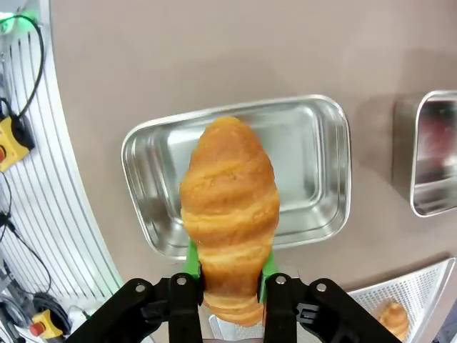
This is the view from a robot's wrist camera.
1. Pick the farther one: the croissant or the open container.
the open container
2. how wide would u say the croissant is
4.4 cm
